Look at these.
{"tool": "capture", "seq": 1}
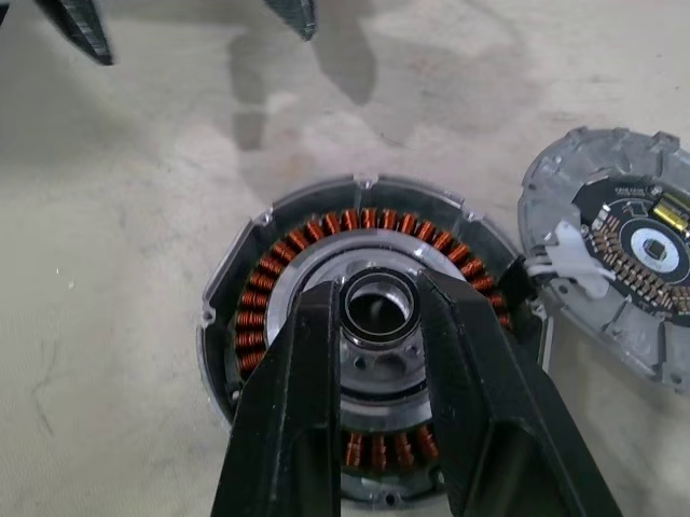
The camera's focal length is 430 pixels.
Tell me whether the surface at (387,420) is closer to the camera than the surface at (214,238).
yes

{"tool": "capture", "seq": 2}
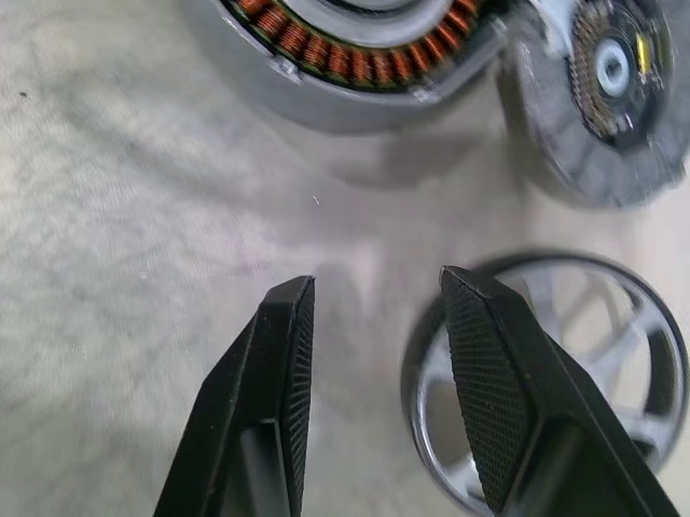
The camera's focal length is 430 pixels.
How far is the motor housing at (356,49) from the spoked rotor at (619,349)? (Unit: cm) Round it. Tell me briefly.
It comes to 13 centimeters.

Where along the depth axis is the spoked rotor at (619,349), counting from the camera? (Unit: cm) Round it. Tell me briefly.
Around 15 centimeters.

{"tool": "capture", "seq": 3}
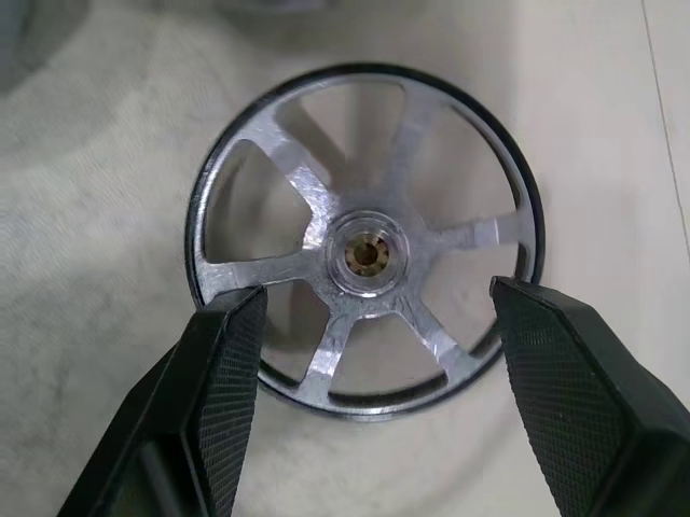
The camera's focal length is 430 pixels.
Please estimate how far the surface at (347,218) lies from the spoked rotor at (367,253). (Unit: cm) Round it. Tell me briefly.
Straight line: 1 centimeter.

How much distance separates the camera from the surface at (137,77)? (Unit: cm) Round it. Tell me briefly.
Somewhere near 11 centimeters.

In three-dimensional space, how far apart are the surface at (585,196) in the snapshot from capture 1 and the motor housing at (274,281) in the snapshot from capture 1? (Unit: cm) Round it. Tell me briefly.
That's roughly 10 centimeters.

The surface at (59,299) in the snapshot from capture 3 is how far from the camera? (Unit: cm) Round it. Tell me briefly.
Close to 10 centimeters.

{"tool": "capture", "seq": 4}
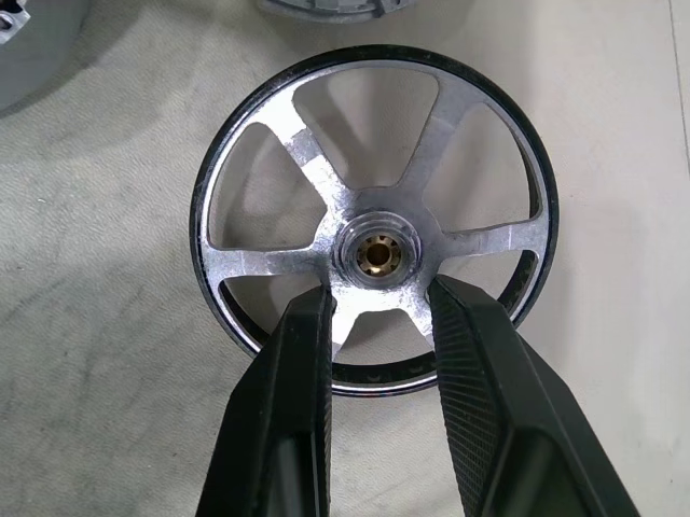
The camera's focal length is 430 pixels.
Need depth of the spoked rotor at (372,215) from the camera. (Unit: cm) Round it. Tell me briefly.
It's about 9 centimeters away.

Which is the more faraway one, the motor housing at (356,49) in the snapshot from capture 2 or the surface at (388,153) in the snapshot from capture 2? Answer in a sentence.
That would be the surface at (388,153) in the snapshot from capture 2.

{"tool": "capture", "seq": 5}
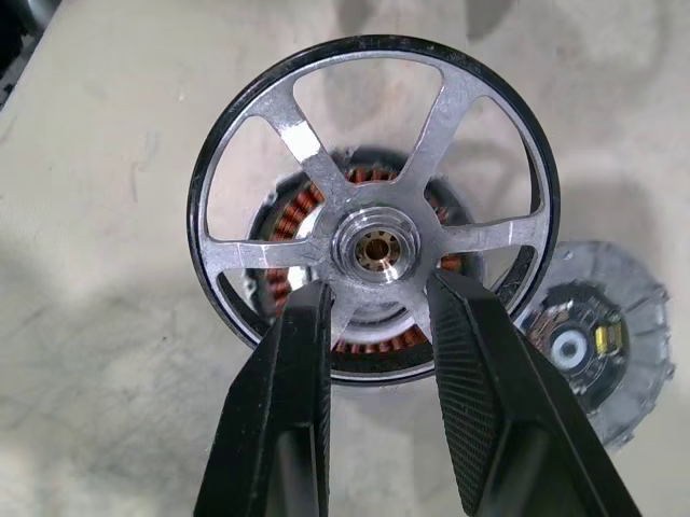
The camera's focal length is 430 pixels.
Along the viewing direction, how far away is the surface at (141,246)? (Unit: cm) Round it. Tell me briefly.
Depth: 18 centimeters.

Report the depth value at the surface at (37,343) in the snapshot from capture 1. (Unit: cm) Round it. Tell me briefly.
Roughly 13 centimeters from the viewpoint.

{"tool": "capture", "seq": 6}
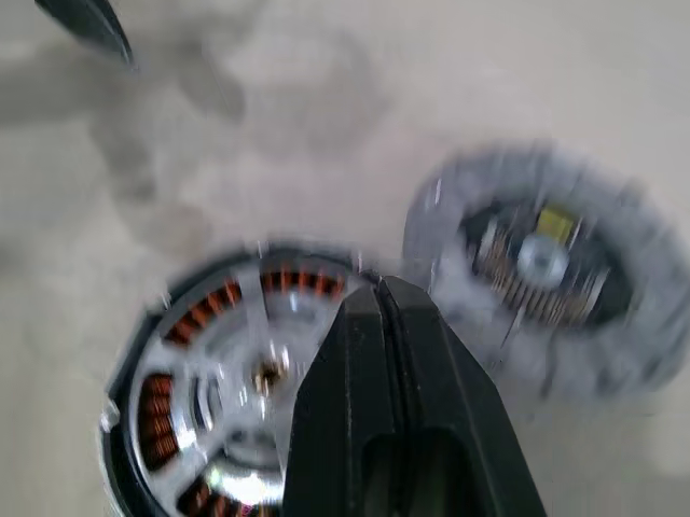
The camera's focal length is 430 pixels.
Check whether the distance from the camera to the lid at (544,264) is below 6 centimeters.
no

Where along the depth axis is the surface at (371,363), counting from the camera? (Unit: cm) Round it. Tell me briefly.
The camera is 7 centimeters from the surface at (371,363).

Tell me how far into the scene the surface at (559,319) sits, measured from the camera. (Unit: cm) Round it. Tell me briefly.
It's about 13 centimeters away.

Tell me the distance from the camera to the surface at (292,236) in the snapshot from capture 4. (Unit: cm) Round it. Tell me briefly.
The depth is 12 centimeters.

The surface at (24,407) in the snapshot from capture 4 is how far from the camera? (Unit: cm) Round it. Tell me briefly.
Estimated at 10 centimeters.

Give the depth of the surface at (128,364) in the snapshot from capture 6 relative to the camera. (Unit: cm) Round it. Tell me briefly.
Maybe 12 centimeters.

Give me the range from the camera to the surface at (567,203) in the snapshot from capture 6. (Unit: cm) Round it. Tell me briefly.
Somewhere near 14 centimeters.

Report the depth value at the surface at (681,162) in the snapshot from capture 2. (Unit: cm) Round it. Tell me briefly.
Looks like 16 centimeters.

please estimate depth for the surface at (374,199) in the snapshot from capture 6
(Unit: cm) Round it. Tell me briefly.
17 centimeters, roughly.

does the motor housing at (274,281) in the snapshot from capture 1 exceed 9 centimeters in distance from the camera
yes

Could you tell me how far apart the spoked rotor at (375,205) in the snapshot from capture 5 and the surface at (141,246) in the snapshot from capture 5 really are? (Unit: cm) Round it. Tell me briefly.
I'd say 12 centimeters.

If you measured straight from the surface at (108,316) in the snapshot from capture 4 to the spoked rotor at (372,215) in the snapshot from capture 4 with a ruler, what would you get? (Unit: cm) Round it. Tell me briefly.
Just about 7 centimeters.

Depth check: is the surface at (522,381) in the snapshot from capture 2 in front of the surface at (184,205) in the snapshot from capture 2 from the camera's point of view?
yes

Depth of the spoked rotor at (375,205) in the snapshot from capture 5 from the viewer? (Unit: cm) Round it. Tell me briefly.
9 centimeters, roughly.

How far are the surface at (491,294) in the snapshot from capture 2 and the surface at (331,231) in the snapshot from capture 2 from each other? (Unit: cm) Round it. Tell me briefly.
Just about 6 centimeters.

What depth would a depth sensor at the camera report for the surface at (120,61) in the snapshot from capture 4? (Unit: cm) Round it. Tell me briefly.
10 centimeters.

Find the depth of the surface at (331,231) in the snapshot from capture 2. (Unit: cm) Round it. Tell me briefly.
That's 13 centimeters.

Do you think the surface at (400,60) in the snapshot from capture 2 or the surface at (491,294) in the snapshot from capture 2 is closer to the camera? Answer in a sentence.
The surface at (491,294) in the snapshot from capture 2 is in front.

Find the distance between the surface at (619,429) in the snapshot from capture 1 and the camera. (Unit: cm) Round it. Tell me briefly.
It's about 13 centimeters away.

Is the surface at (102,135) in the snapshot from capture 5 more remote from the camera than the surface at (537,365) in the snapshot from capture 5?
yes

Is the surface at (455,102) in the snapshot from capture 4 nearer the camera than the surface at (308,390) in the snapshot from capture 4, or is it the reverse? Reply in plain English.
Looks like the surface at (308,390) in the snapshot from capture 4.

